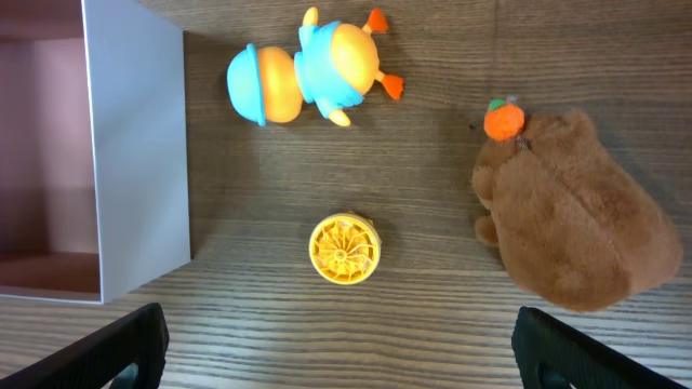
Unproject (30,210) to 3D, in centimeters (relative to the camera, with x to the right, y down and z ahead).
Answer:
(-28.6, 1.5, 31.8)

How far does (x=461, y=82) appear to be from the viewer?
0.249 metres

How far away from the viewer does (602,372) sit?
2.52 inches

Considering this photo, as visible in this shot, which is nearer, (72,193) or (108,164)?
(108,164)

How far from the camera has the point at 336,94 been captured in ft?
0.754

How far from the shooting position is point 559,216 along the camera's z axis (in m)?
0.170

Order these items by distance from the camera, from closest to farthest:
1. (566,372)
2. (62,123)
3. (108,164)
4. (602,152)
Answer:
1. (566,372)
2. (602,152)
3. (108,164)
4. (62,123)

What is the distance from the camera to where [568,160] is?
178mm

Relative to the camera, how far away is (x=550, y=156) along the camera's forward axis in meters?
0.183

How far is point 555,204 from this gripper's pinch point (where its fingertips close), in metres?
0.134

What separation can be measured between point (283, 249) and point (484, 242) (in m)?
0.153

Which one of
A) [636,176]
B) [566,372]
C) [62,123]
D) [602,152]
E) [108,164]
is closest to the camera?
[566,372]

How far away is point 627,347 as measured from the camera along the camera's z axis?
248mm

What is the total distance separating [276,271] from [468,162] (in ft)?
0.564

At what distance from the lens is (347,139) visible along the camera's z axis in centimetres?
26.6

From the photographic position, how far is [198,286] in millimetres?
299

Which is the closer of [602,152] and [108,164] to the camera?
[602,152]

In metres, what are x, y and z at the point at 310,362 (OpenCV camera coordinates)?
(-0.026, 0.140, 0.288)

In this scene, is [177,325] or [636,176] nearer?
[636,176]

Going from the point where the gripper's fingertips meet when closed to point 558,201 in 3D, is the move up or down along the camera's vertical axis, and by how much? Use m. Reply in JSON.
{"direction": "up", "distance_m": 0.031}

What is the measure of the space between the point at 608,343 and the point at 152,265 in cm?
33.1

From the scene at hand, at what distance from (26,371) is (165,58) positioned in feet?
0.820

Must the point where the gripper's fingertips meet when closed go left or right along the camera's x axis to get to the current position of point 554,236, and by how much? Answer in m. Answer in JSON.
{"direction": "right", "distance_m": 0.106}

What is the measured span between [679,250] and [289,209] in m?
0.235

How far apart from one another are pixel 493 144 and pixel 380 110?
85 mm

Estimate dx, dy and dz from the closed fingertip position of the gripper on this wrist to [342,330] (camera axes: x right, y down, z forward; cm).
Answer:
(0.0, 7.5, 18.6)

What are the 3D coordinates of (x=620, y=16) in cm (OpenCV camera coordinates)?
(18.3, -11.7, 22.9)
